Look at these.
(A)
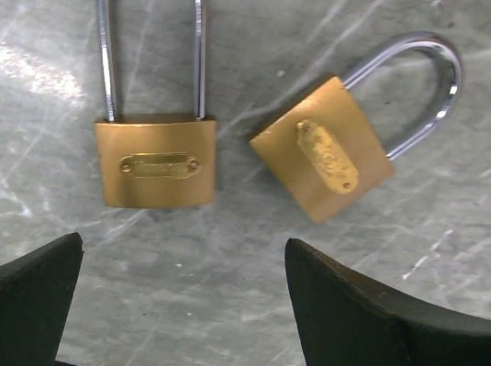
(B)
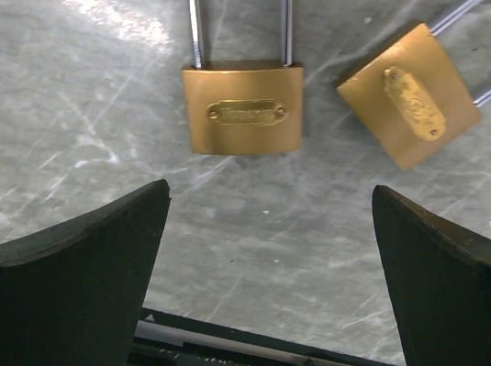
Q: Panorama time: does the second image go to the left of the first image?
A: Yes.
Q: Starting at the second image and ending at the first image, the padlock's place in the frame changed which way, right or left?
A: Left.
